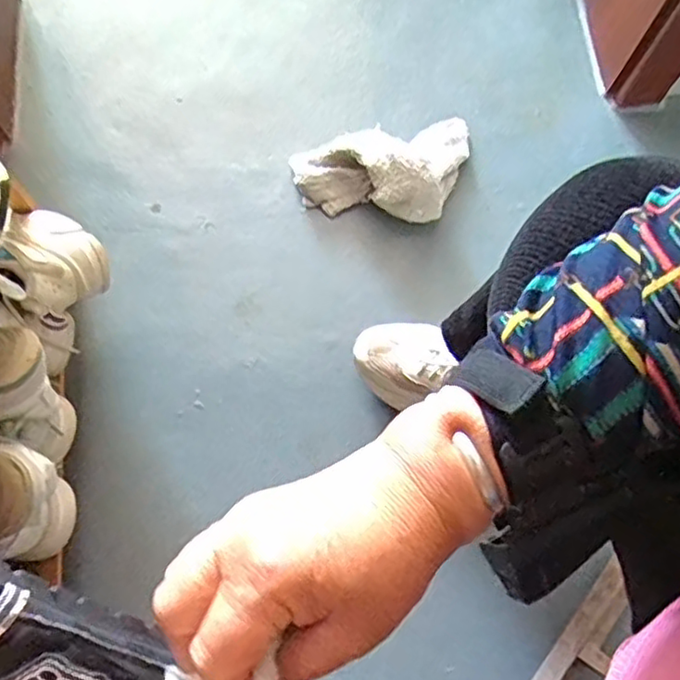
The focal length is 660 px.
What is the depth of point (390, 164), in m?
0.794
